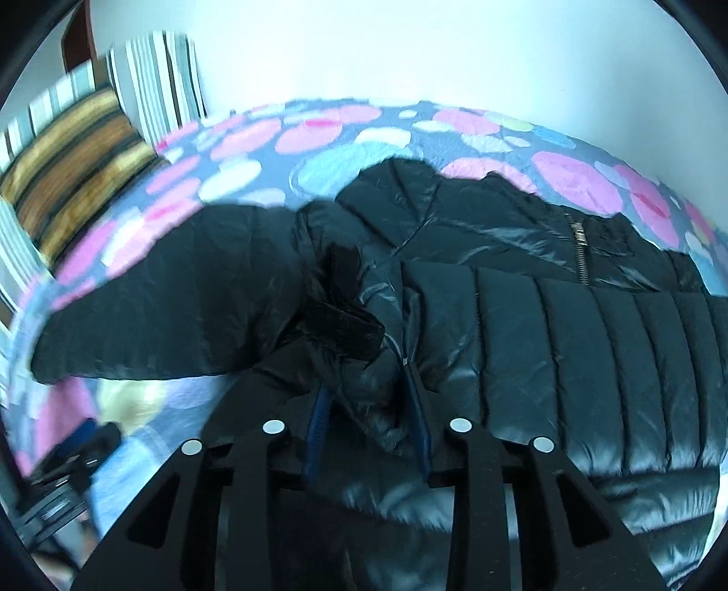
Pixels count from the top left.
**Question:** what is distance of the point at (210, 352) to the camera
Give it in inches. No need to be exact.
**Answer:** Around 6 inches.

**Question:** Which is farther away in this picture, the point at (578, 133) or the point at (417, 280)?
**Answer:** The point at (578, 133).

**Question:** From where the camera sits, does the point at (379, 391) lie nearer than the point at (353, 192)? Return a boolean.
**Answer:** True

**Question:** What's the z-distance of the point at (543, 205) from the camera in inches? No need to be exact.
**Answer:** Around 8 inches.

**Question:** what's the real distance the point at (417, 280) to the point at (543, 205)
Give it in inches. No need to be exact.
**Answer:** Around 7 inches.

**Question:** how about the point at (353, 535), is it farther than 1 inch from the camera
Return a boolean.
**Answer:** True

